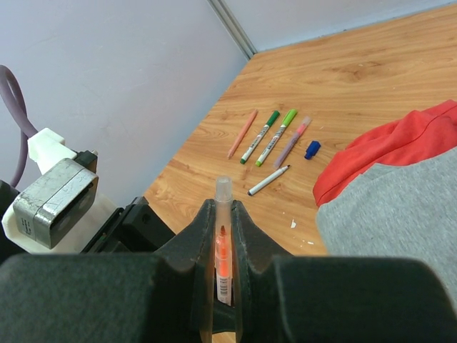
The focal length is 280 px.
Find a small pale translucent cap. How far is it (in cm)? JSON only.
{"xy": [224, 181], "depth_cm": 13.5}
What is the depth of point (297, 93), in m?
0.606
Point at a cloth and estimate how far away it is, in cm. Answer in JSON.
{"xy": [411, 139], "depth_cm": 34.0}
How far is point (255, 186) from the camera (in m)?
0.486
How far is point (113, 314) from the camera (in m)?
0.030
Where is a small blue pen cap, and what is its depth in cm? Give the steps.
Location: (315, 146)
Opposite edges: (306, 159), (317, 141)
Size in the image = sqrt((317 - 306)^2 + (159 - 141)^2) = 21 px
Real size ≈ 3.5 cm
Distance from the camera = focal length * real size / size in the image = 280 * 3.5 / 21 = 46.7 cm
